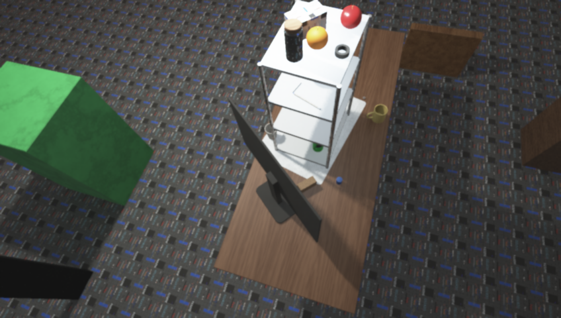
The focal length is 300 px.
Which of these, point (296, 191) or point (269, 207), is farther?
point (269, 207)

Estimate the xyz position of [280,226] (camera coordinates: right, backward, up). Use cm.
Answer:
(0.2, -141.0, -31.8)

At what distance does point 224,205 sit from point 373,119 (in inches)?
48.22

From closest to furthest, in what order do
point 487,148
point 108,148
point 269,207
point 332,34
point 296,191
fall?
point 296,191
point 332,34
point 269,207
point 108,148
point 487,148

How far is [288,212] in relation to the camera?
1.425 m

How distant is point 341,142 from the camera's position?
1580mm

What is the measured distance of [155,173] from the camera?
2367 mm

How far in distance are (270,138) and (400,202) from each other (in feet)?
3.674

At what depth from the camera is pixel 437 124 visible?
2.361m

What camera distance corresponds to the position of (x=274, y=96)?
1217 millimetres

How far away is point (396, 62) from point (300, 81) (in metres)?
0.860

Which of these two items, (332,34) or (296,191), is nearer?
(296,191)

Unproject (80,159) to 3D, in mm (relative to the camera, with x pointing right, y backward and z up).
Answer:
(-1194, -1779, -2)

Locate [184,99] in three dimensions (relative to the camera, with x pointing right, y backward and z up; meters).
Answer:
(-0.863, -2.672, 0.531)

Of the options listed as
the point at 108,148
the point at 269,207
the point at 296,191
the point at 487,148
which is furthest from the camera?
the point at 487,148

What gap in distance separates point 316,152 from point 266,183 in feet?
1.006

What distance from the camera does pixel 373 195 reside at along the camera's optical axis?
56.75 inches

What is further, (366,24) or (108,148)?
(108,148)

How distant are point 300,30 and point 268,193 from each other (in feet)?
2.655

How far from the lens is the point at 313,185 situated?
1477mm

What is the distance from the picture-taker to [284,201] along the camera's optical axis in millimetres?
1451

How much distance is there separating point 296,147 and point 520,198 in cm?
168.3

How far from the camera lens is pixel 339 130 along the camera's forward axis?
159.8cm
